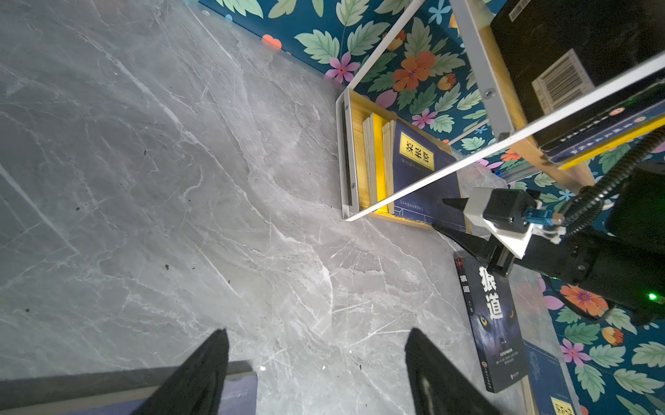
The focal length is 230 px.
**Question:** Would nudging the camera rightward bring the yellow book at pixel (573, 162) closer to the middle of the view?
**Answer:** yes

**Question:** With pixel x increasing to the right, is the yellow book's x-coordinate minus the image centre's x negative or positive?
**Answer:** positive

